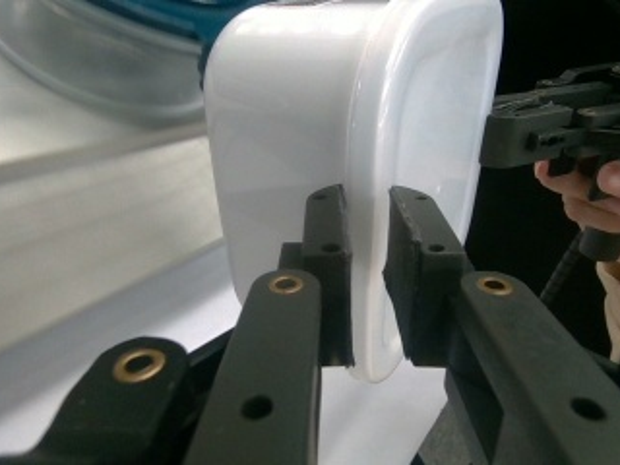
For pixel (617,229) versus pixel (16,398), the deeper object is pixel (16,398).
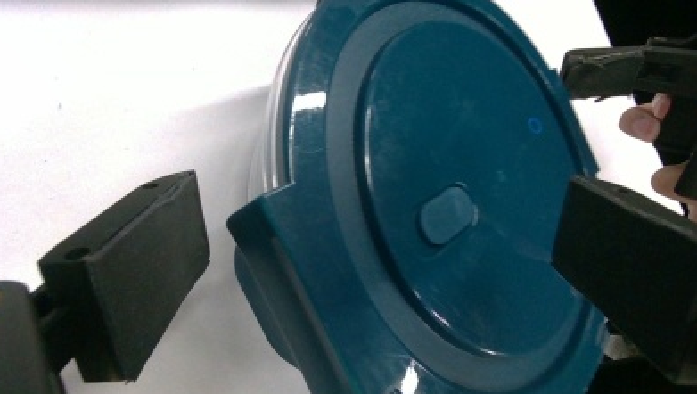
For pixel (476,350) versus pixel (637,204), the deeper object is pixel (476,350).
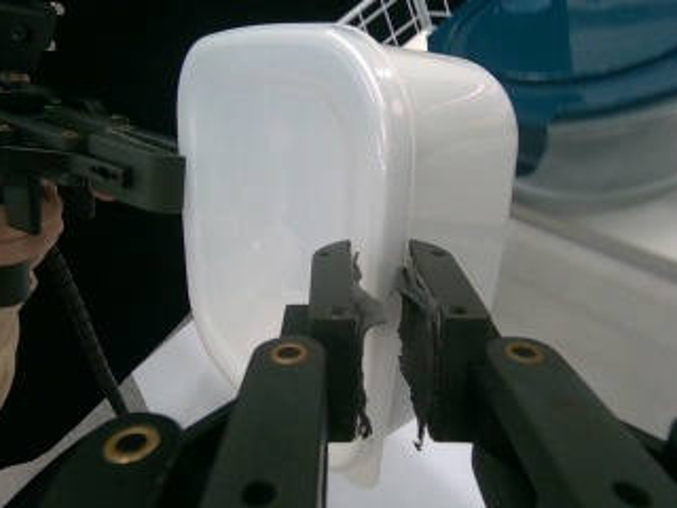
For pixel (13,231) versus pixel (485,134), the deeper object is pixel (13,231).
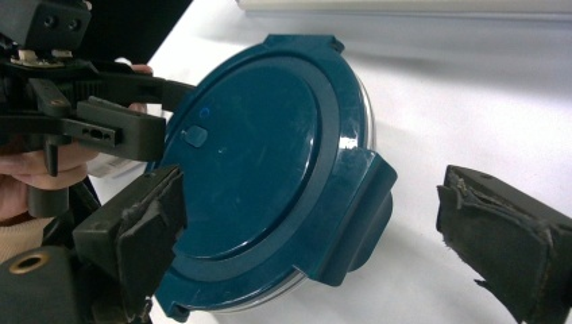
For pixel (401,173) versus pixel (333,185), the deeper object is pixel (401,173).
